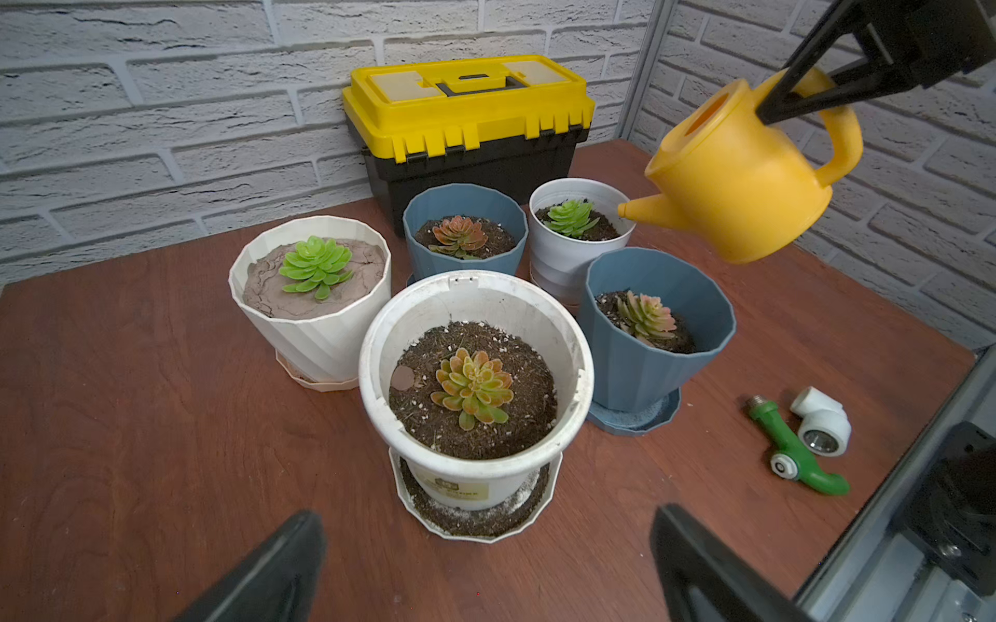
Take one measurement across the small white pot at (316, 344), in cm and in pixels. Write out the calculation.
Physical size ≈ 14.4 cm
Opposite edges: (282, 354), (336, 216)
Size in the image = √((336 - 282)² + (354 - 216)²) = 148 px
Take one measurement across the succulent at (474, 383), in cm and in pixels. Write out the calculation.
Physical size ≈ 6.2 cm
Opposite edges: (464, 429), (482, 351)
Size in the image = √((482 - 464)² + (429 - 351)²) = 80 px
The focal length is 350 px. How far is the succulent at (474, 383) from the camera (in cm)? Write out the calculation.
Distance from the camera = focal length × physical size / size in the image = 350 × 6.2 / 80 = 27.1 cm
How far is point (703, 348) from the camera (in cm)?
33.6
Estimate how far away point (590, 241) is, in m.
0.434
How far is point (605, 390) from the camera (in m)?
0.356
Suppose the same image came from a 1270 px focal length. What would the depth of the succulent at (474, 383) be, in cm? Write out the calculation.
Distance from the camera = focal length × physical size / size in the image = 1270 × 6.2 / 80 = 98.4 cm
